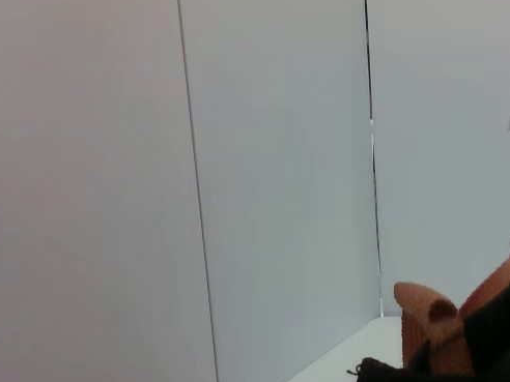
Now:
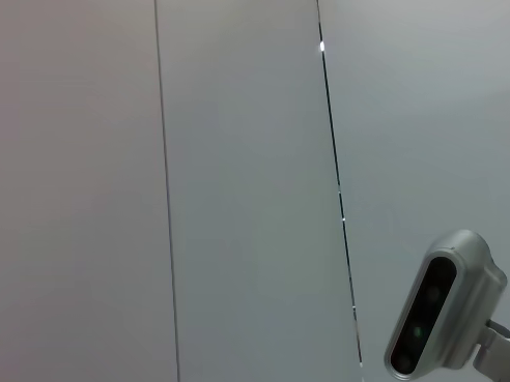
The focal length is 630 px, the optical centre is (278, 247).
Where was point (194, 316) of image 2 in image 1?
[202, 39]
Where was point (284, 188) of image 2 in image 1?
out of view
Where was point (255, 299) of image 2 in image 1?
[266, 26]
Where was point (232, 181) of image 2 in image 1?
out of view
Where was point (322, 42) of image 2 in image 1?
out of view
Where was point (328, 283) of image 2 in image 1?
[342, 14]
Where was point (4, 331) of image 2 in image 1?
out of view
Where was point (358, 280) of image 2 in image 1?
[374, 12]
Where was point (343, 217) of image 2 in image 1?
out of view
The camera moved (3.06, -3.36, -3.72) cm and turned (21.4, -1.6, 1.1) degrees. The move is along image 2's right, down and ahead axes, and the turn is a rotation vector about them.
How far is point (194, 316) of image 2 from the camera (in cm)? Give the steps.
In image 1: (202, 39)
Lens distortion: small
With the camera's turn undone = (202, 39) rotated by (-21.4, 1.6, -1.1) degrees = (222, 283)
Parallax in y = 283 - 316 = -33 px
Pixels from centre = 283 - 247 = 36 px
Depth = (focal length · move down - pixels from centre · move ahead) / parallax = (630 · (-3.36) - 36 · (-3.72)) / (-33) = (-2116.8 - (-133.92)) / (-33) = -1982.88 / (-33) = 60.1 cm
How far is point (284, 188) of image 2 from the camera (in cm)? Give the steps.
In image 1: out of view, so can't triangulate
Estimated depth ≈ 80.6 cm
